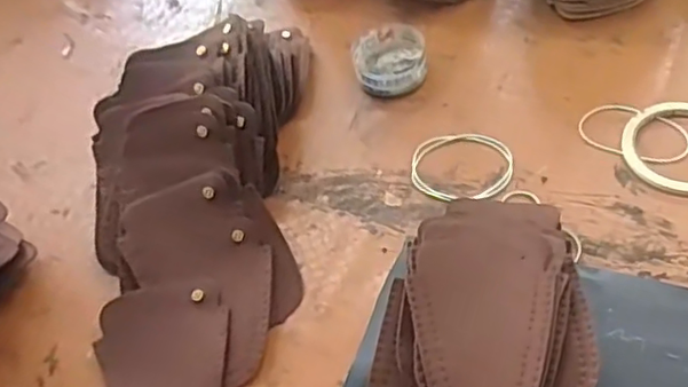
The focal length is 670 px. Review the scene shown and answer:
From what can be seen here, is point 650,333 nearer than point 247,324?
Yes

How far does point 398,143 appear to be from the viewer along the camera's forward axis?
1.846 ft

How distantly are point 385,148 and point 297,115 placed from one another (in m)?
0.087

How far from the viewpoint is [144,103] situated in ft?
1.881

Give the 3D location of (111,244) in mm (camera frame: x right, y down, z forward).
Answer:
(-167, 41, 530)

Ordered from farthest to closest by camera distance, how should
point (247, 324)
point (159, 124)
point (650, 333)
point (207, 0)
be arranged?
point (207, 0), point (159, 124), point (247, 324), point (650, 333)

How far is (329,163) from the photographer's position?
0.564 metres

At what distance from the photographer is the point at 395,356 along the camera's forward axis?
0.401 m

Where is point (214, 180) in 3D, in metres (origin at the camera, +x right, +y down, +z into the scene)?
(-0.092, -0.007, 0.525)

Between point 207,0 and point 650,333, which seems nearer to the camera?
point 650,333

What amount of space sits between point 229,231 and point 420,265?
15.8 centimetres

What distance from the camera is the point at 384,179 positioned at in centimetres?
54.2

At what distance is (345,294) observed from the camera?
0.478 meters

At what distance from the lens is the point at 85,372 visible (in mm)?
481

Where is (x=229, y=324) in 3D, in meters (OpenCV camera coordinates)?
(-0.076, 0.092, 0.471)

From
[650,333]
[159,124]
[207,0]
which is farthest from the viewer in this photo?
[207,0]

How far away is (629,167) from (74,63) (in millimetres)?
534

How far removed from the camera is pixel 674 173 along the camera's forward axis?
48.7 centimetres

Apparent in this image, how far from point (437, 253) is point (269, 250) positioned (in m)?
0.136

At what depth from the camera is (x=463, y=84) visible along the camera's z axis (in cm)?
60.2

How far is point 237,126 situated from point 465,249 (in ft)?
0.697

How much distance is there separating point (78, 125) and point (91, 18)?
14.5cm
